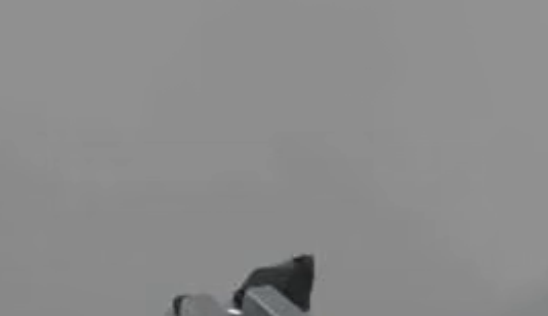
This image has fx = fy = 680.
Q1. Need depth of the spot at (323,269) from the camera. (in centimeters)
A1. 67.9

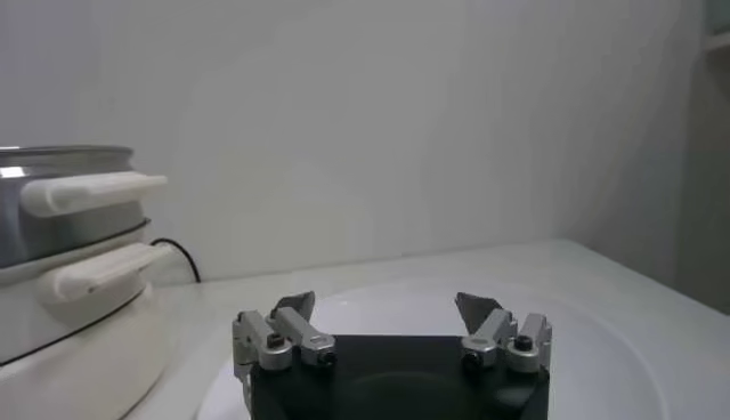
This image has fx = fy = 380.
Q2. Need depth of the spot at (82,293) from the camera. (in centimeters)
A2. 24.3

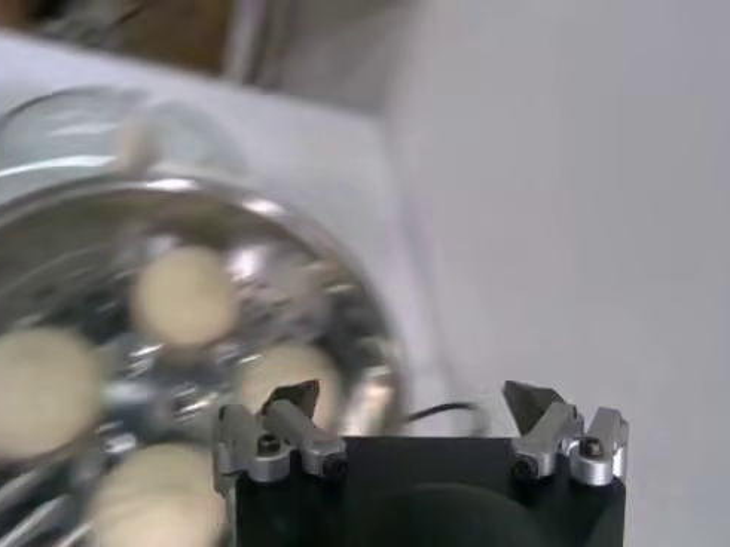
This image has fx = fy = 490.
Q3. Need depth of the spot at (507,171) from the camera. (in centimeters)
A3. 57.7

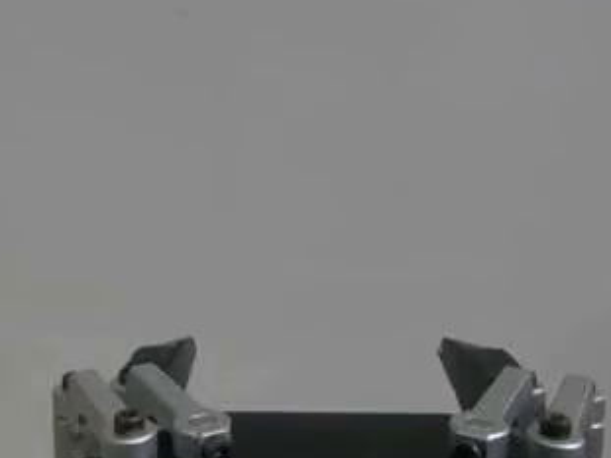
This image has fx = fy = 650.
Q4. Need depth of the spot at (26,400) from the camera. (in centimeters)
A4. 52.0

